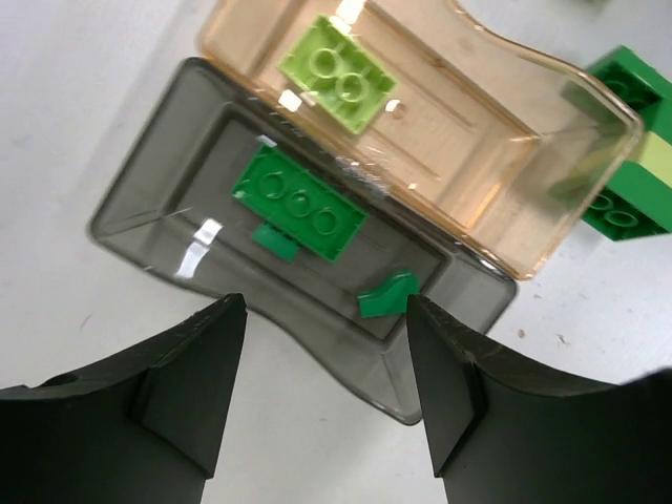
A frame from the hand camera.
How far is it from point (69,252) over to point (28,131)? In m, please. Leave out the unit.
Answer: 0.063
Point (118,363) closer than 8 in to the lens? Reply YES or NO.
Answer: YES.
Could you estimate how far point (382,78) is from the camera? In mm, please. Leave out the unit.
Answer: 188
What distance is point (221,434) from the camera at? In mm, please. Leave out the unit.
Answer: 120
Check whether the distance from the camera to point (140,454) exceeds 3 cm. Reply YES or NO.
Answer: YES.
